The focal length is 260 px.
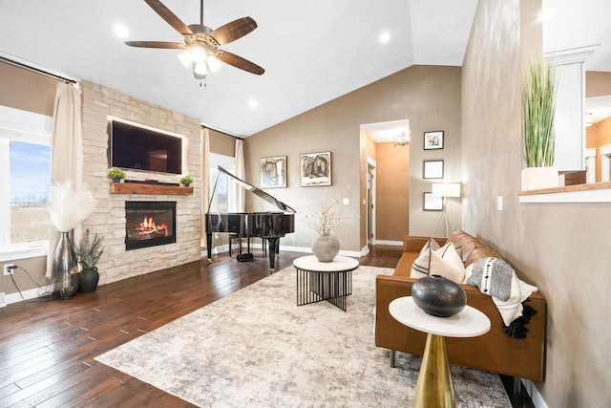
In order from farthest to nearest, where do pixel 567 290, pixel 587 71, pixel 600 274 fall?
pixel 587 71, pixel 567 290, pixel 600 274

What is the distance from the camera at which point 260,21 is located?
3.33m

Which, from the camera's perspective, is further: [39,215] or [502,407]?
[39,215]

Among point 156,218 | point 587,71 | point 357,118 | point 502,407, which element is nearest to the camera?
point 502,407

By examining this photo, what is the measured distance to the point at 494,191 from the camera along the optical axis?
250 centimetres

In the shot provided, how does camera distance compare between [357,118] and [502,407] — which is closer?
[502,407]

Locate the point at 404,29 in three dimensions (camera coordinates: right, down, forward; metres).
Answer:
(1.52, -2.69, 4.06)

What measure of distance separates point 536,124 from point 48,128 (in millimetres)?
5048

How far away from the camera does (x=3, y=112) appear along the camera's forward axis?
9.94 feet

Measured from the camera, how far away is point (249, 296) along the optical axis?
10.7ft

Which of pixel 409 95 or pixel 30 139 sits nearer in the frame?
pixel 30 139

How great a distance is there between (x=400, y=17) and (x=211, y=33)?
9.59 feet

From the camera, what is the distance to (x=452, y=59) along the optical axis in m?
4.76

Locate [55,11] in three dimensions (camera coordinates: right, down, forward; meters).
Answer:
(-2.51, -1.93, 2.66)

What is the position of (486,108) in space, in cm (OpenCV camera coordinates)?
(192, -101, 280)

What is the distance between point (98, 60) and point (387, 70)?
15.4ft

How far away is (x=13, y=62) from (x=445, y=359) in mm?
5017

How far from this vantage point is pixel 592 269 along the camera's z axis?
104cm

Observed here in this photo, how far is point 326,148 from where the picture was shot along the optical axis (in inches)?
236

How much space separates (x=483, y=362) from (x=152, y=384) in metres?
2.05

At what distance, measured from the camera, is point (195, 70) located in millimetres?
2398

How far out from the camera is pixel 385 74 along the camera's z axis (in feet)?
17.6

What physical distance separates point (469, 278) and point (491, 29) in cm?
256
